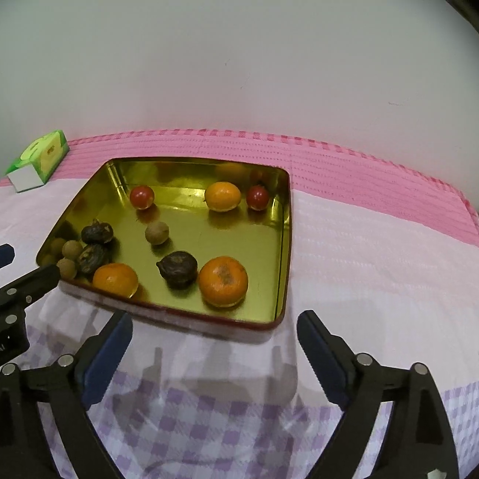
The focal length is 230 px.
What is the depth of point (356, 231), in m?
0.239
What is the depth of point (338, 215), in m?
0.254
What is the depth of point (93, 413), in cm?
13.9
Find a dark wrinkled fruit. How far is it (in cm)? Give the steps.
Location: (178, 266)
Edges: (165, 279), (194, 258)
Apparent size = sqrt((194 - 165)**2 + (279 - 258)**2) = 36 px
Physical size ~ 3.2 cm
Distance = focal length * physical size / apparent size = 230 * 3.2 / 36 = 20.4 cm
